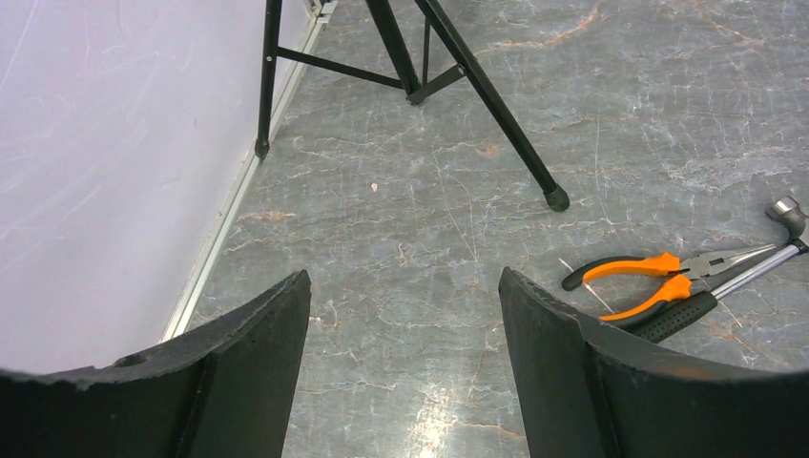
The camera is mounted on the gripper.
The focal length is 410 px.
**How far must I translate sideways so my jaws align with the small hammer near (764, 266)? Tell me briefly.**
Close to 11.2 in right.

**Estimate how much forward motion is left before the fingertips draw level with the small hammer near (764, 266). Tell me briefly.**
4.1 in forward.

